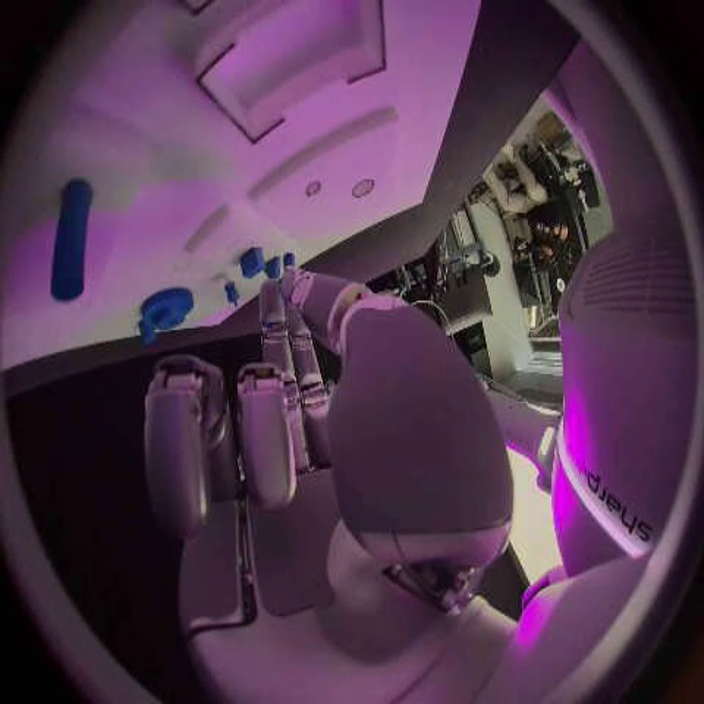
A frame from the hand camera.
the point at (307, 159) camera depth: 10.7 cm
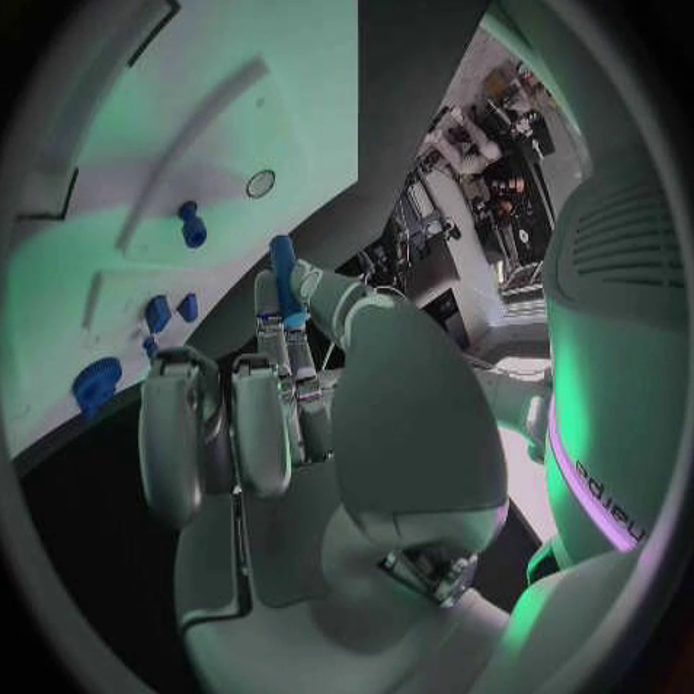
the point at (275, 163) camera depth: 10.6 cm
